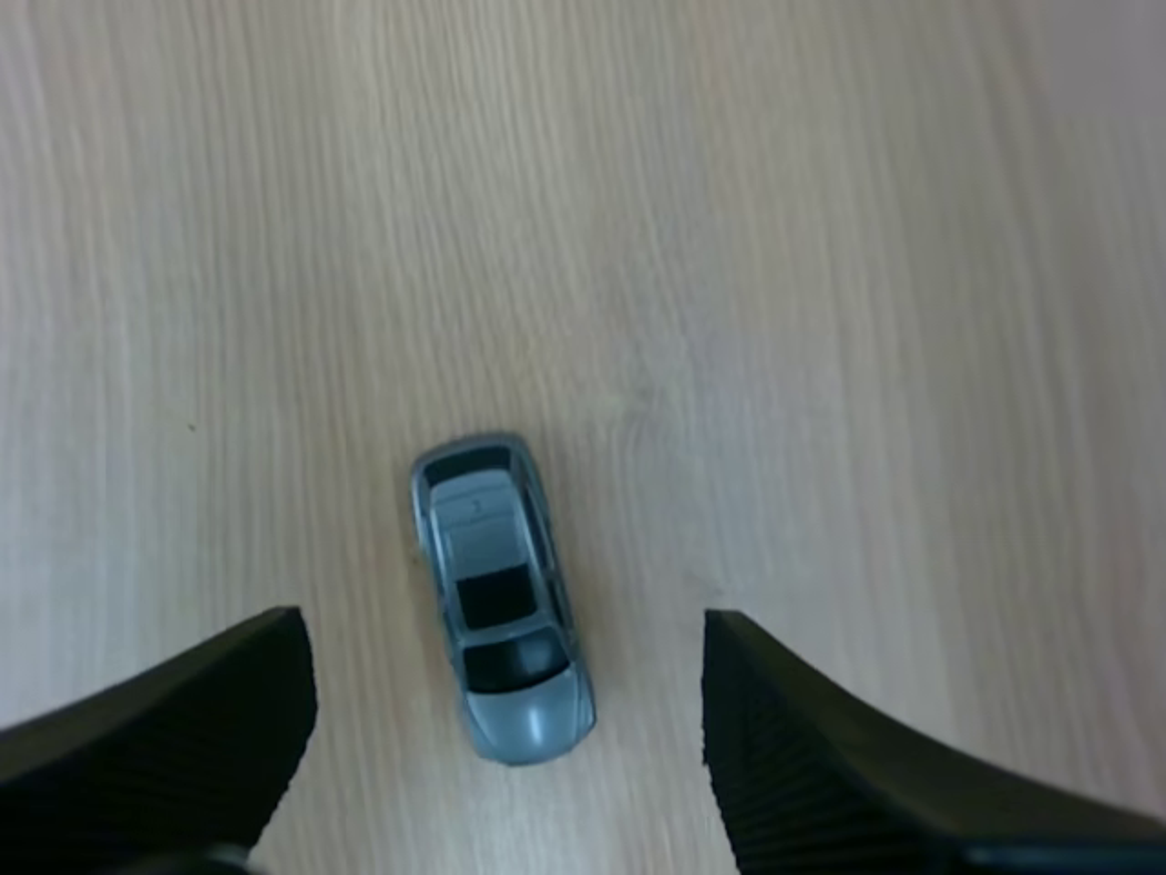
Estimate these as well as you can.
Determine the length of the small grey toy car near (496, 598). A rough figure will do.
Approximately 0.07 meters.
